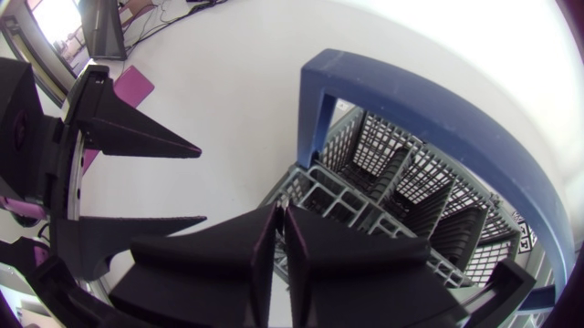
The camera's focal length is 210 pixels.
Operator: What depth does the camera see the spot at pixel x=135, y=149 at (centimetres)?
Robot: 11.6 centimetres
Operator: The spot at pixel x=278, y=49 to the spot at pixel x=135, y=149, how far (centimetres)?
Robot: 36.8 centimetres
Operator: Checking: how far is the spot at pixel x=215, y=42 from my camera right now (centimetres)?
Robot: 45.0 centimetres
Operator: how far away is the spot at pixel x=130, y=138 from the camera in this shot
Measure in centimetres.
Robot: 10.3 centimetres
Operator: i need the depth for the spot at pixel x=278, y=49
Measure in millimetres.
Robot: 399 millimetres
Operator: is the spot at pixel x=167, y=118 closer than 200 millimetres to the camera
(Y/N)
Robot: N
